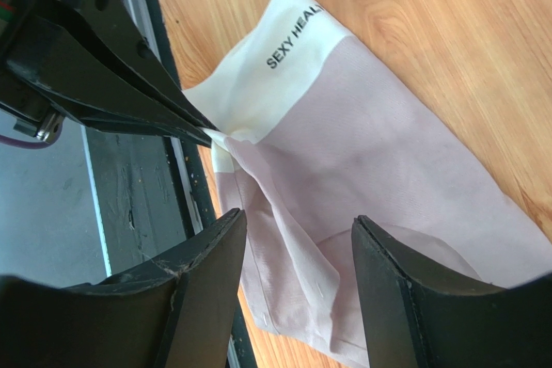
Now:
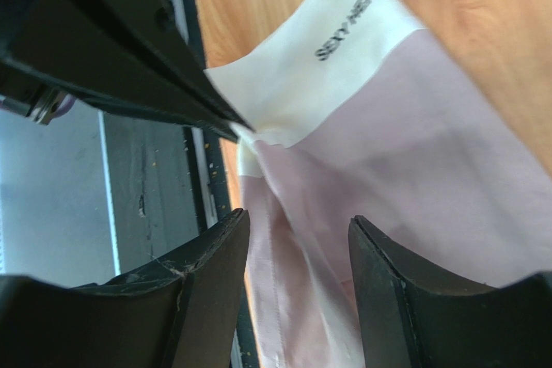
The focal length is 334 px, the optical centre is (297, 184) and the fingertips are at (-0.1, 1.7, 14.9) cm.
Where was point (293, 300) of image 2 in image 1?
[272, 269]
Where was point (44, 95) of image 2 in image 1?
[47, 118]
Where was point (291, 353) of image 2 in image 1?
[276, 313]
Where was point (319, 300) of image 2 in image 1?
[297, 268]
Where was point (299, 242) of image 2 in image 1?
[272, 221]
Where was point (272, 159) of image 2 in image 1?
[242, 151]
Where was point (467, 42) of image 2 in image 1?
[385, 43]
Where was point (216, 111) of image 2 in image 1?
[190, 120]
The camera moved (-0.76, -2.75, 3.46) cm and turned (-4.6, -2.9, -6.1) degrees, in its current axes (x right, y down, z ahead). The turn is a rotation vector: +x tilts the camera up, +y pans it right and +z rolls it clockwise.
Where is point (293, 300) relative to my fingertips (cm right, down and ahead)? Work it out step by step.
In image 1: (272, 269)
Lens distortion: small
Without the rotation = (272, 269) rotated by (4.6, 2.9, 6.1) degrees = (282, 239)
Disparity in y = 239 - 300 = -61 px
Pixels from centre = 239 - 184 = 55 px
Depth = (focal length * move down - pixels from centre * move ahead) / disparity = (334 * (-2.75) - 55 * 3.46) / (-61) = (-918.5 - 190.3) / (-61) = -1108.8 / (-61) = 18.2 cm
Right of the camera = (x - centre x) * depth / focal length = (293 - 297) * 18.2 / 334 = -0.2 cm
Down from the camera = (y - centre y) * depth / focal length = (300 - 184) * 18.2 / 334 = 6.3 cm
From the fingertips = (right, down, depth) - fingertips = (-0.2, 6.3, 18.2) - (-0.1, 1.7, 14.9) = (-0.1, 4.6, 3.3) cm
Is that point where the fingertips would close? no
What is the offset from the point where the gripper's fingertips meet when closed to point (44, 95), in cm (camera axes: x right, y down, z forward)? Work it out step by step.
In image 1: (47, 118)
Lens distortion: small
Without the rotation = (47, 118) rotated by (4.6, 2.9, 6.1) degrees = (77, 67)
Disparity in x = 77 - 44 = 33 px
Pixels from centre = 77 - 297 = -220 px
Depth = (focal length * move right - pixels from centre * move ahead) / disparity = (334 * (-0.76) - (-220) * 3.46) / 33 = (-253.84 - (-761.2)) / 33 = 507.36 / 33 = 15.4 cm
Right of the camera: about -11.9 cm
Down from the camera: about -4.1 cm
From the fingertips = (right, down, depth) - fingertips = (-11.9, -4.1, 15.4) - (-0.1, 1.7, 14.9) = (-11.8, -5.8, 0.5) cm
Is that point where the fingertips would close? no
